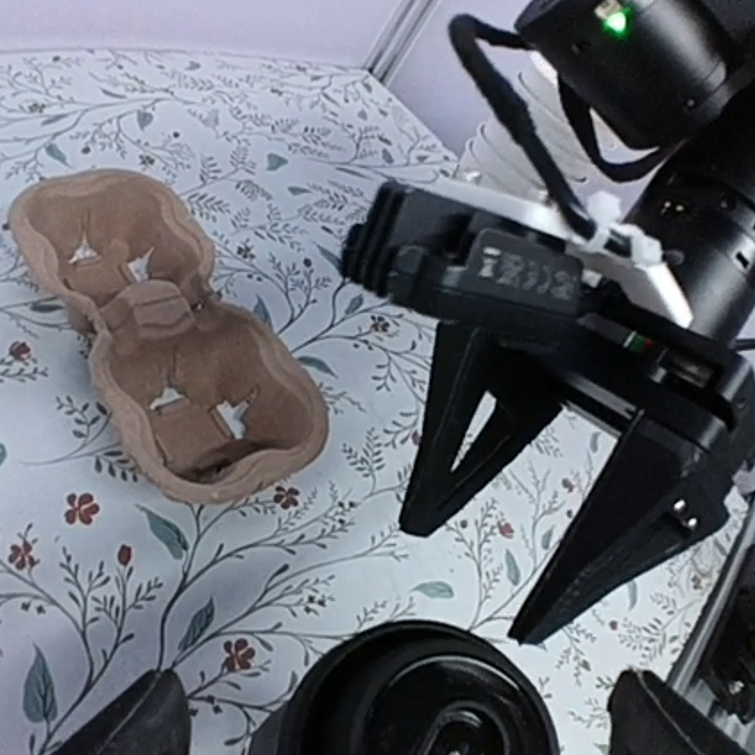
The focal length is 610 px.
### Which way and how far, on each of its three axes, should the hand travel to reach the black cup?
right by 3 millimeters, down by 48 millimeters, forward by 26 millimeters

